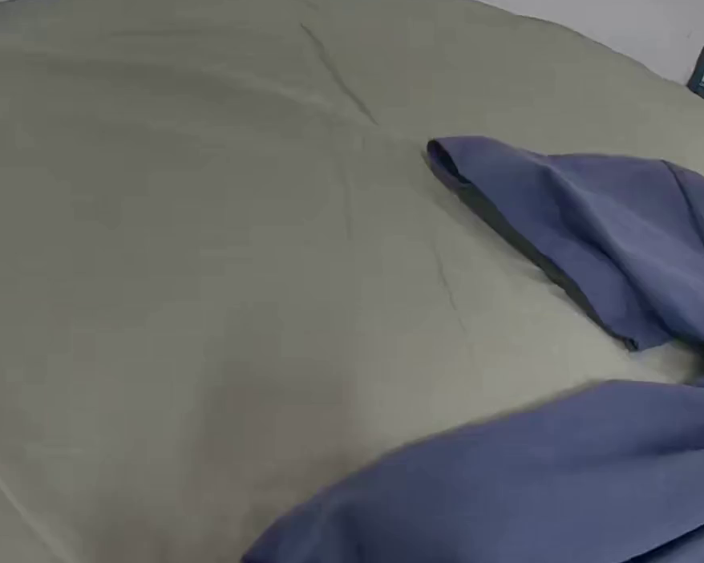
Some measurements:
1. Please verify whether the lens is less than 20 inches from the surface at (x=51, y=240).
Yes.
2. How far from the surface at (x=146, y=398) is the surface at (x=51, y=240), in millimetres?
98 millimetres.
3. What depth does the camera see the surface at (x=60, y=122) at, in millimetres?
252 millimetres.
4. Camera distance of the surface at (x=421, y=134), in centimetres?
26.8 centimetres.
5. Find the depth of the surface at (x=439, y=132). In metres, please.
0.273 metres.
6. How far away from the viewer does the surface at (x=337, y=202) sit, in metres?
0.207 metres.
